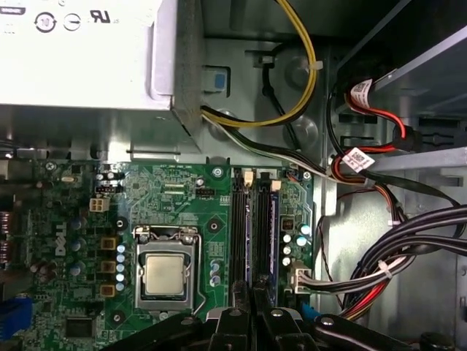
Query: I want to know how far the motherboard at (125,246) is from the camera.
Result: 22.8cm
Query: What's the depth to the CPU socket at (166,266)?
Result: 22.6cm
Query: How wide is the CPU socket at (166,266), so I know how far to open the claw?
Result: 4.8cm
